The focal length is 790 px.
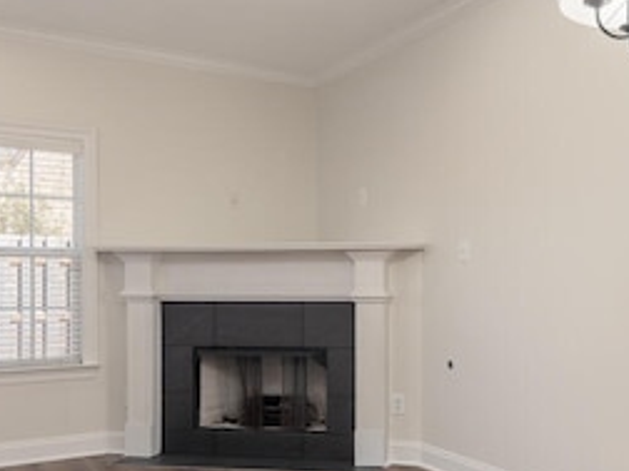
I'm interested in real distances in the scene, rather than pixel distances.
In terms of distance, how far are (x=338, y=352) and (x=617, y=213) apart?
224cm

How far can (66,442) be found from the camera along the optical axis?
547 cm

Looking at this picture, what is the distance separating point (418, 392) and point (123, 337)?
2.10m

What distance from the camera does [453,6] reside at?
467 centimetres

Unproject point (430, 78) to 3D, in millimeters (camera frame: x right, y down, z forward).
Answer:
(740, -963, 4970)

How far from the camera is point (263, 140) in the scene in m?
6.27

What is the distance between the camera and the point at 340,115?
6120 mm

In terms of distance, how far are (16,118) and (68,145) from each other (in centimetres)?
34

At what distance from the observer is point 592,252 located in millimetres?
3535

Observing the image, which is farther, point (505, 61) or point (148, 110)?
point (148, 110)

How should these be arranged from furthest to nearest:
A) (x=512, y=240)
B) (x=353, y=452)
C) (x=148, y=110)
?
(x=148, y=110), (x=353, y=452), (x=512, y=240)

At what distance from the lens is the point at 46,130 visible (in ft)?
18.3

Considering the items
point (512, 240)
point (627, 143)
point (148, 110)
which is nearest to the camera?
point (627, 143)

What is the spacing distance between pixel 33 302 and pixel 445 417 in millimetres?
2792

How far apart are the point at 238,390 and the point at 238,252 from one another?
1.01 m

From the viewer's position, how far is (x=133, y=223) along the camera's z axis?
5.80m

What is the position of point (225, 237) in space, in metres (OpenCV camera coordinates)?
(-0.62, 0.04, 6.09)

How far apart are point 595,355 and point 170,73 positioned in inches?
149

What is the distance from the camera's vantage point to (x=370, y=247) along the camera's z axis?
194 inches

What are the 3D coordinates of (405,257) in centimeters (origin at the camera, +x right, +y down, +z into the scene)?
(60, 15, 509)

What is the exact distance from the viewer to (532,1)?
13.2 ft

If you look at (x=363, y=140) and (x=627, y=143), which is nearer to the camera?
(x=627, y=143)
